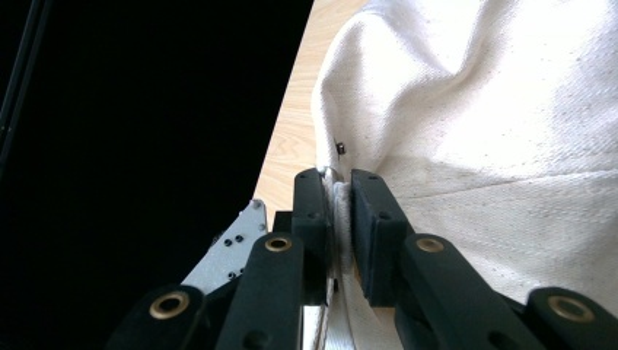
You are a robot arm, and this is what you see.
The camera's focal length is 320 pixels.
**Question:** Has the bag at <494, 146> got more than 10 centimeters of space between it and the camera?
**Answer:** yes

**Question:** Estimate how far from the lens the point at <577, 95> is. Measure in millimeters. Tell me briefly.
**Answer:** Relative to the camera, the point at <577, 95> sits at a depth of 146 millimeters.

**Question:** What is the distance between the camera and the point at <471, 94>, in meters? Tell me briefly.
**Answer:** The camera sees the point at <471, 94> at a depth of 0.172 meters.

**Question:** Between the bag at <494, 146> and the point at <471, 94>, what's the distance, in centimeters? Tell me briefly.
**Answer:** Measured point to point, the bag at <494, 146> and the point at <471, 94> are 3.1 centimeters apart.

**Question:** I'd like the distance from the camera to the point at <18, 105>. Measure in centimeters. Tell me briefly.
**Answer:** Seen from the camera, the point at <18, 105> lies at a depth of 86.7 centimeters.

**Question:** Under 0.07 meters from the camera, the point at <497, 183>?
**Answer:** no

